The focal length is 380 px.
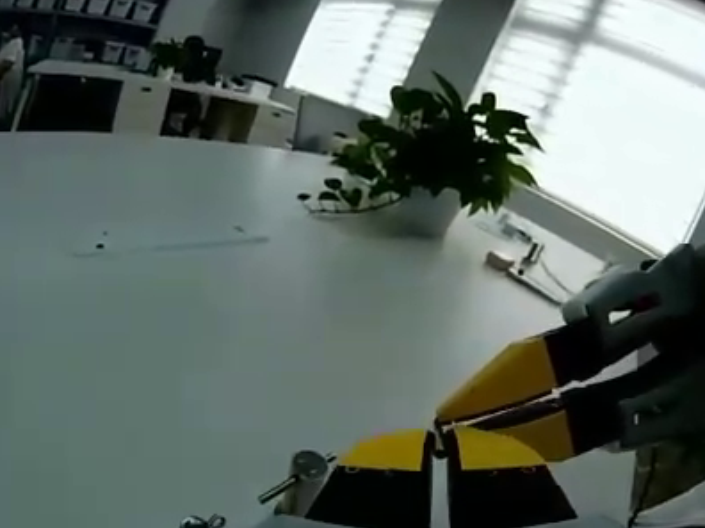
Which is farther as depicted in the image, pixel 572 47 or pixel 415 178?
pixel 572 47

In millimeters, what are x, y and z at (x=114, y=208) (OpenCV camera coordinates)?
(-353, -77, 467)

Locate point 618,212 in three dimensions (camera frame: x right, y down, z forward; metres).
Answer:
(1.600, -0.326, 1.863)

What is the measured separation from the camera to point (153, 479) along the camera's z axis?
0.185 m

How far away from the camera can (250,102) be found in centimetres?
298.2

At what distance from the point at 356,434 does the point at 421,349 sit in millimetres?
166

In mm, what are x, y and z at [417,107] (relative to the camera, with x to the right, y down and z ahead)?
(133, -348, 776)

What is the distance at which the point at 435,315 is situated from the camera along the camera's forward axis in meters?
0.509

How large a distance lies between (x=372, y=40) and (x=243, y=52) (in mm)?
2391

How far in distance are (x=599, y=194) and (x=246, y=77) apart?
11.309ft

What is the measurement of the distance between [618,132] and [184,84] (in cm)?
324.7

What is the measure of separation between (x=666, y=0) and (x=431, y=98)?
2414mm

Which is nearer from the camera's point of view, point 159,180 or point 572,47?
point 159,180

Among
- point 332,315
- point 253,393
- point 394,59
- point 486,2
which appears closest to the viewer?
point 253,393

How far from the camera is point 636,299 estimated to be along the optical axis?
0.117 m

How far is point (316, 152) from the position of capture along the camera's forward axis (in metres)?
1.688

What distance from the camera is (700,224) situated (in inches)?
58.32

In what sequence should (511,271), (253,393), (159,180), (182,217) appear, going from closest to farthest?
(253,393) → (182,217) → (159,180) → (511,271)

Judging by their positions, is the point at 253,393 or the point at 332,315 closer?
the point at 253,393

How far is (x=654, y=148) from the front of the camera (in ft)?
5.444

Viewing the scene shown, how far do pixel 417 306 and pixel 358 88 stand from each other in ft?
10.583

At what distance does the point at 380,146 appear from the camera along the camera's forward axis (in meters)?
0.830

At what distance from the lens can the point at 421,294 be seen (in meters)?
0.556
